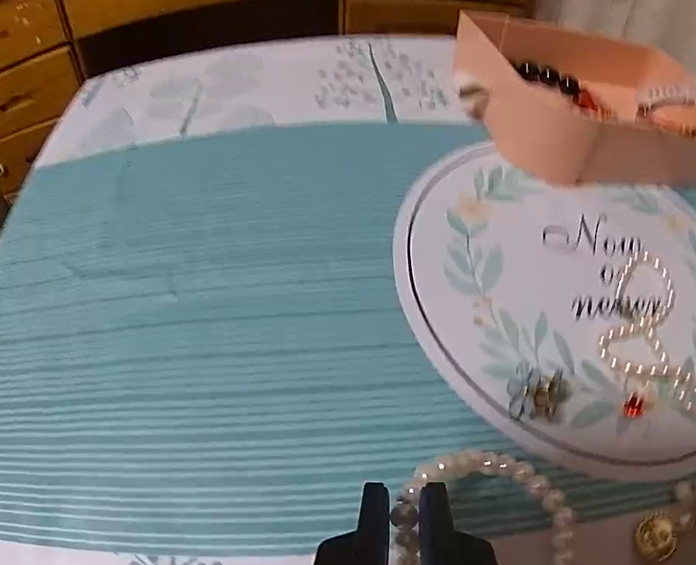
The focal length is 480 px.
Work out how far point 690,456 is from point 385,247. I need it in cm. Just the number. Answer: 16.2
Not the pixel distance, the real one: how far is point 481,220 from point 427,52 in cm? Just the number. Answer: 19.0
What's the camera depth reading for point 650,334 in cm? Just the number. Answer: 18.5
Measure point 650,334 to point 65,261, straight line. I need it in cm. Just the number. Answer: 28.7
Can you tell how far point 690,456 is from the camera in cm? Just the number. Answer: 15.0
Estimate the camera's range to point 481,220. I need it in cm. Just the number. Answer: 22.5
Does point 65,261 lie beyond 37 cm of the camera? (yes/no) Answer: No.
